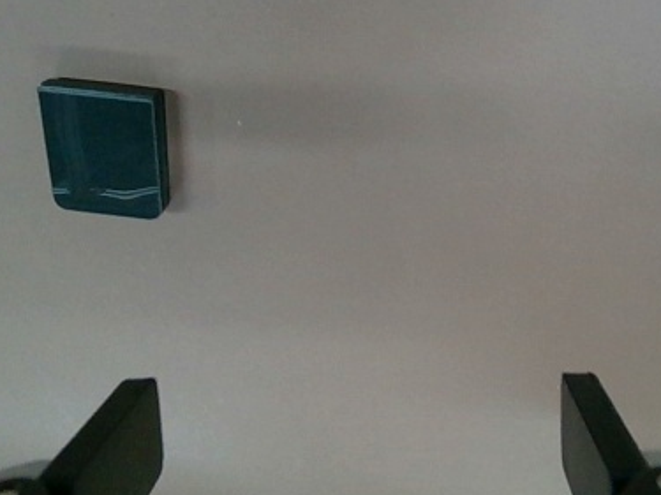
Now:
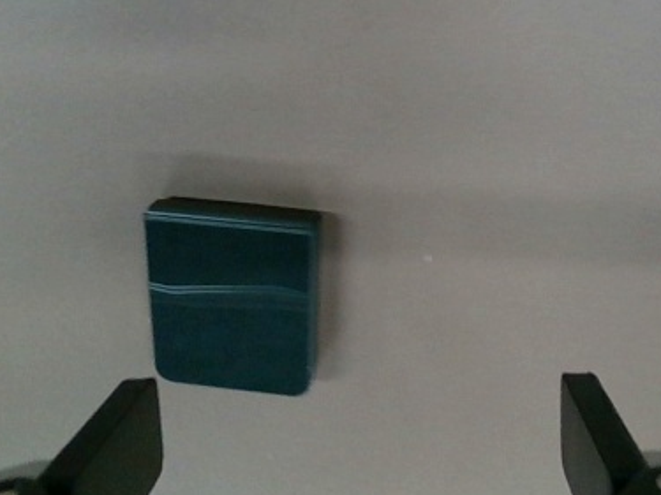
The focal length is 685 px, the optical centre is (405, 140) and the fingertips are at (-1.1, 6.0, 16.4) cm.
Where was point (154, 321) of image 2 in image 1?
[49, 165]
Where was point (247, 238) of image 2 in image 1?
[111, 106]
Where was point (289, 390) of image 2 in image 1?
[147, 215]
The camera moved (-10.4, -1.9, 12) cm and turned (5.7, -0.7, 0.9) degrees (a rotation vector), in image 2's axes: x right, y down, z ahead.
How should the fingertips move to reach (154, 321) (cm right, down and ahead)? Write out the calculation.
In image 1: (49, 165)
Lens distortion: small
Without the rotation = (49, 165) rotated by (-5.7, 0.7, -0.9) degrees = (57, 239)
Shift in x = 57 − 154 = -97 px
Pixels from centre = 57 − 405 = -348 px
Depth = (focal length × move right − pixels from centre × move ahead) / shift = (685 × (-10.4) − (-348) × 12) / (-97) = (-7124 − (-4176)) / (-97) = -2948 / (-97) = 30.4 cm
Right of the camera = (x − centre x) × depth / focal length = (154 − 405) × 30.4 / 685 = -11.1 cm
Down from the camera = (y − centre y) × depth / focal length = (321 − 140) × 30.4 / 685 = 8.0 cm
From the fingertips = (right, down, depth) − fingertips = (-11.1, 8.0, 30.4) − (-1.1, 6.0, 16.4) = (-10.0, 2.0, 14.0) cm
If I closed now, would that point be between the fingertips? no
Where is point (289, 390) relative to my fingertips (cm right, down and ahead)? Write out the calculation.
In image 1: (147, 215)
Lens distortion: small
Without the rotation = (147, 215) rotated by (-5.7, 0.7, -0.9) degrees = (154, 289)
Shift in x = 154 − 289 = -135 px
Pixels from centre = 154 − 405 = -251 px
Depth = (focal length × move right − pixels from centre × move ahead) / shift = (685 × (-10.4) − (-251) × 12) / (-135) = (-7124 − (-3012)) / (-135) = -4112 / (-135) = 30.5 cm
Right of the camera = (x − centre x) × depth / focal length = (289 − 405) × 30.5 / 685 = -5.2 cm
Down from the camera = (y − centre y) × depth / focal length = (390 − 140) × 30.5 / 685 = 11.1 cm
From the fingertips = (right, down, depth) − fingertips = (-5.2, 11.1, 30.5) − (-1.1, 6.0, 16.4) = (-4.1, 5.1, 14.1) cm
If I closed now, would that point be between the fingertips? no
